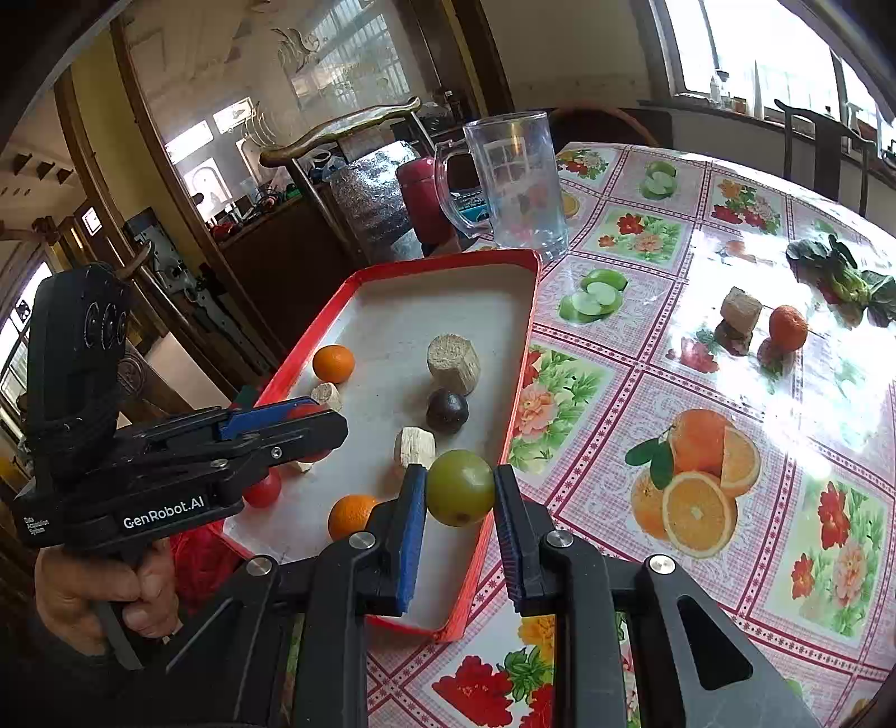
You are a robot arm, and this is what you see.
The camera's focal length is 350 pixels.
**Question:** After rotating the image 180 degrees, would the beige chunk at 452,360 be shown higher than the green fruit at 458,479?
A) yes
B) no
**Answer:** B

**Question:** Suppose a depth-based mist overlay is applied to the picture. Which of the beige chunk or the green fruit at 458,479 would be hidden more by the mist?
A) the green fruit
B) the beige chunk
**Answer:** B

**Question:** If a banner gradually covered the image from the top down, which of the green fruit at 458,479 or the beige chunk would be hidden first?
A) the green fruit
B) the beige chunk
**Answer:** B

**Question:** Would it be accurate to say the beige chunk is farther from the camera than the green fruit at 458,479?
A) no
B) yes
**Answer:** B

